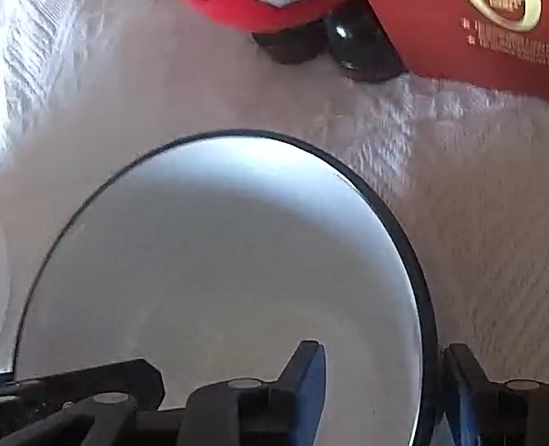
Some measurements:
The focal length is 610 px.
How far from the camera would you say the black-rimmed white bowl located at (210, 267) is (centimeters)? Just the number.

17.1

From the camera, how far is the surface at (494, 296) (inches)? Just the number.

7.4

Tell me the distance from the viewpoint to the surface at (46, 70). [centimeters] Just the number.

31.3

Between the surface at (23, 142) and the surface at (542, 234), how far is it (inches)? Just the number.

10.8

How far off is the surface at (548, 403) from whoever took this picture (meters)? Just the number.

0.083

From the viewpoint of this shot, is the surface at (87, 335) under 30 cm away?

Yes

